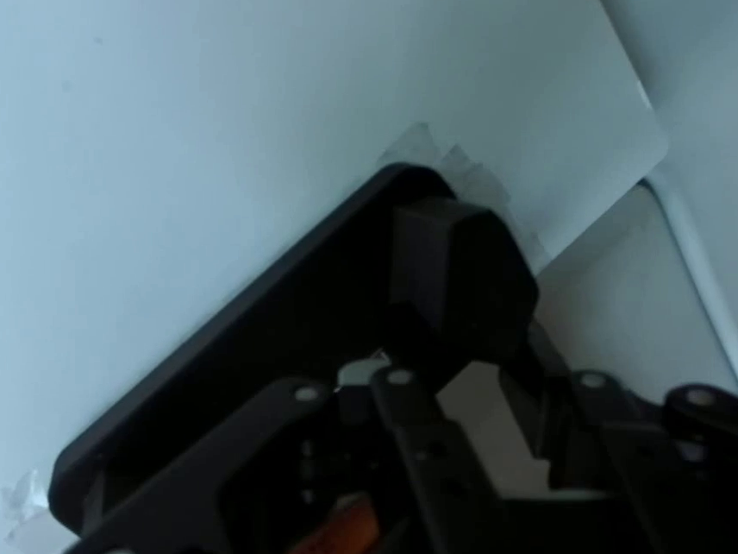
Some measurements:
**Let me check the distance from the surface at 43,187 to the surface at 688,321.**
259 mm

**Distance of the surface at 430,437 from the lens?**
100 mm

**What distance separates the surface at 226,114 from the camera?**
179 mm

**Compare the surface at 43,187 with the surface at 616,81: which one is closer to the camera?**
The surface at 43,187

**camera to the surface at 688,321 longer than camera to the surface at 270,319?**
Yes

